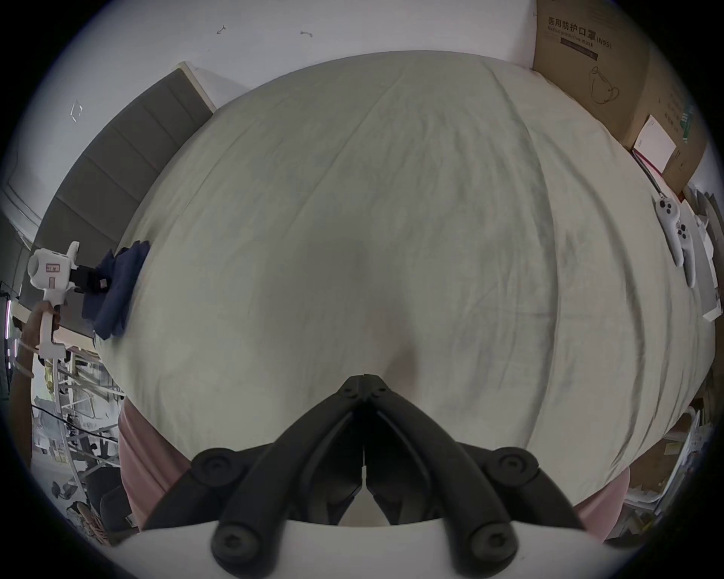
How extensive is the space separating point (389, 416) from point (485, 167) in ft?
0.730

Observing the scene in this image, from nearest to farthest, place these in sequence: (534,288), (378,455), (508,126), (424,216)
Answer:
(378,455), (534,288), (424,216), (508,126)

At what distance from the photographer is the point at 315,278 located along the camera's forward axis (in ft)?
0.524

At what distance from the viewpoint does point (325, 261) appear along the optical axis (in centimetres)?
16.2

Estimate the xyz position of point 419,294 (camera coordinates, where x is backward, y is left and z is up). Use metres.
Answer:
(-0.138, -0.038, -0.003)

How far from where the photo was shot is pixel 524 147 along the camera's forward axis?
0.551 feet

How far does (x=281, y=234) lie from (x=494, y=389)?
206mm

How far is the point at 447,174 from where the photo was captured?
16.9cm

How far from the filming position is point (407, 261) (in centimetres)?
14.8

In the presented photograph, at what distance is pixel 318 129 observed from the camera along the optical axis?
243mm

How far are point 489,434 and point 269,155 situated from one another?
1.231 feet

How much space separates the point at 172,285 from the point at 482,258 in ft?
1.082

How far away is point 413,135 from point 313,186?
0.130m

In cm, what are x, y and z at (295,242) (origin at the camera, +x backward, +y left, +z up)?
(-17.5, 5.7, 4.1)

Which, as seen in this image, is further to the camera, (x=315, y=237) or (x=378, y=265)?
(x=315, y=237)

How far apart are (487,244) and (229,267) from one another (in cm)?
22.7

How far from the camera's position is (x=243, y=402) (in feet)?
0.453

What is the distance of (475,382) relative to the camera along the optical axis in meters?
0.112

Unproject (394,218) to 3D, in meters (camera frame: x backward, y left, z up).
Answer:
(-0.163, -0.026, 0.057)

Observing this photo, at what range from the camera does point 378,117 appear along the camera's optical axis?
0.749ft

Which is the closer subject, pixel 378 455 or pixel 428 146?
pixel 378 455

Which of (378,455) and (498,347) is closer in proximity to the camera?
(378,455)

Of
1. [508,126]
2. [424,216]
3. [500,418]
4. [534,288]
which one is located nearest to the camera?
[500,418]
